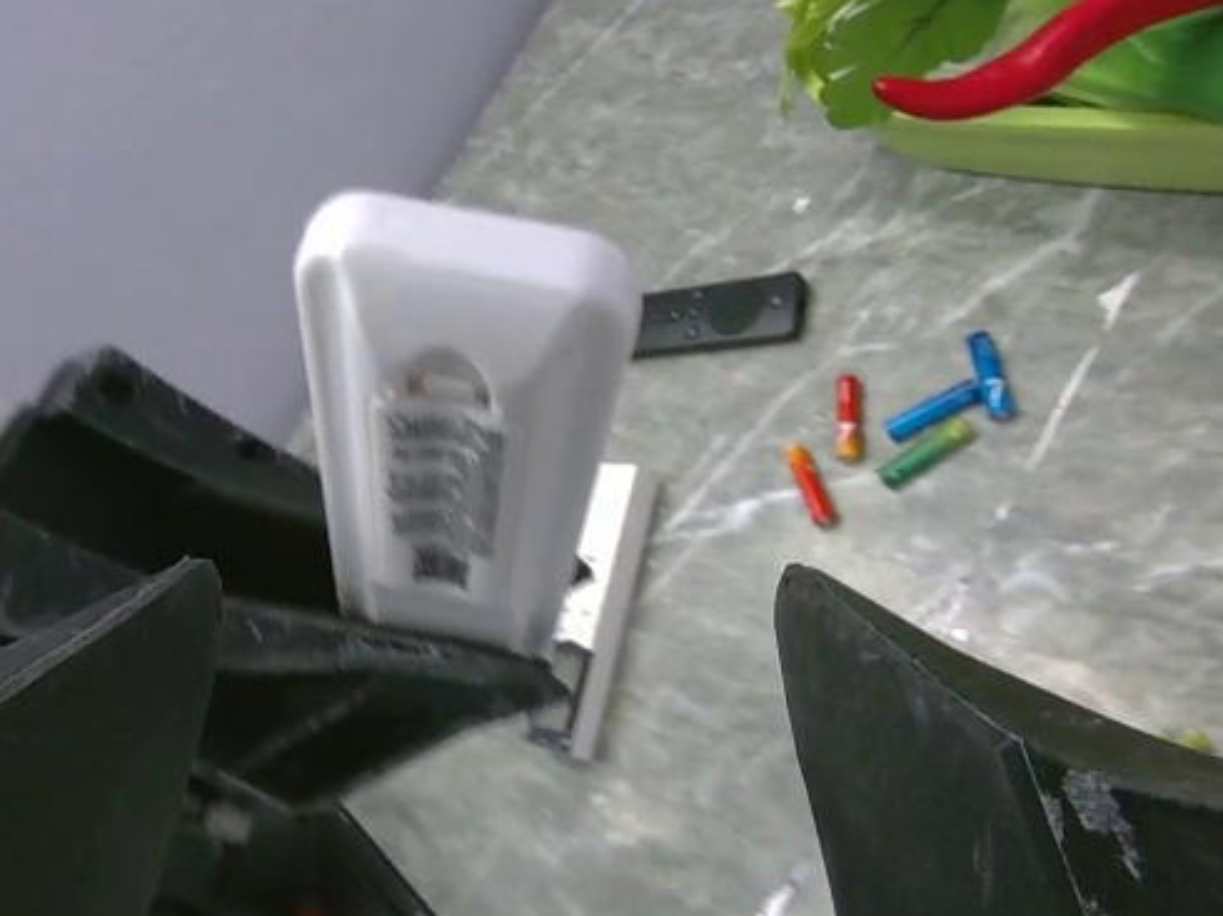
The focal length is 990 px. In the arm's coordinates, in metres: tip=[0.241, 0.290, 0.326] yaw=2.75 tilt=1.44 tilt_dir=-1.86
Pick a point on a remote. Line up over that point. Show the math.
Remote: pixel (450, 445)
Where the gripper would land: (1037, 851)
Offset right in the image ≈ -0.002 m
Offset up in the image ≈ 0.021 m
Image right, in the arm's axes = (cos(yaw), sin(yaw)) = (cos(2.75), sin(2.75)) = (-0.924, 0.382)
Image up, in the arm's axes = (-sin(yaw), cos(yaw)) = (-0.382, -0.924)
Move = offset right × image right + offset up × image up = -0.002 × (-0.924, 0.382) + 0.021 × (-0.382, -0.924) = (-0.006, -0.020) m
New position = tip + move = (0.241, 0.290) + (-0.006, -0.020) = (0.235, 0.270) m
Length of the move = √((-0.006)² + (-0.020)²) = 0.021 m
Already lined up (within 0.02 m)? 0.021 ≥ 0.02, so no
